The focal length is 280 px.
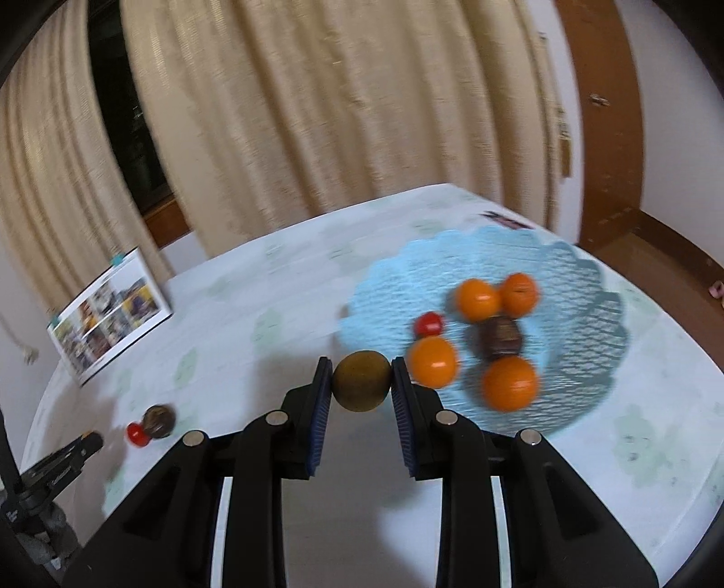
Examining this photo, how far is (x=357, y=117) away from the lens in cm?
56.5

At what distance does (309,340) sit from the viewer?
27.7cm

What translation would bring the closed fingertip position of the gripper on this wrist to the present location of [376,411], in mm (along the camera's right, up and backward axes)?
(12, -49, -65)

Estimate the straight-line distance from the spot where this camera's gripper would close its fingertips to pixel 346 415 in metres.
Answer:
0.088

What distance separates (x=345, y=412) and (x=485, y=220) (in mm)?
336

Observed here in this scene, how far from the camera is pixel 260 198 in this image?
0.600 m

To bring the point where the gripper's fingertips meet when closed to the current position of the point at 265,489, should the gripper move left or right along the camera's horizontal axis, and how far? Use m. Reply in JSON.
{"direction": "left", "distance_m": 0.022}

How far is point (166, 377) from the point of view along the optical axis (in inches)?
11.34

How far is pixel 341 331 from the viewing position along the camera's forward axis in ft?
0.621

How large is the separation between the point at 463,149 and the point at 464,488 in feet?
2.785

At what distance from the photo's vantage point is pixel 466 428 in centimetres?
7.0

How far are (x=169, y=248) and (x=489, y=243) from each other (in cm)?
85.8

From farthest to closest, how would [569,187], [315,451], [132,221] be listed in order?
1. [569,187]
2. [132,221]
3. [315,451]

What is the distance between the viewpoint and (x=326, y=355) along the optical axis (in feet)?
0.834

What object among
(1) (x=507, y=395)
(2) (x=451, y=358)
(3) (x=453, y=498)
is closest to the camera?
(3) (x=453, y=498)

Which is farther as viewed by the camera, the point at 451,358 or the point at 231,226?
the point at 231,226

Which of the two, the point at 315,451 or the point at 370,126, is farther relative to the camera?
the point at 370,126

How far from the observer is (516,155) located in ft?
2.261

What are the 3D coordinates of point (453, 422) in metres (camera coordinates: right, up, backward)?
(0.028, -0.038, -0.074)

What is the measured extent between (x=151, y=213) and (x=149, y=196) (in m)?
0.148

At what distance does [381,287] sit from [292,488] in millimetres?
178

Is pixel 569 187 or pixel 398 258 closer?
pixel 398 258

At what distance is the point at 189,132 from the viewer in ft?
1.704

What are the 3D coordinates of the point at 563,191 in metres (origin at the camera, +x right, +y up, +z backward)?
(0.949, 0.487, -0.964)

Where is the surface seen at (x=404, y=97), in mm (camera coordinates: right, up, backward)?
(127, 558, -629)

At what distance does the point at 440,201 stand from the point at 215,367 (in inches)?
17.47

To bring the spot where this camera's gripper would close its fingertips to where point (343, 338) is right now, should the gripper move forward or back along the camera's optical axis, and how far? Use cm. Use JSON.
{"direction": "forward", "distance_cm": 5.7}
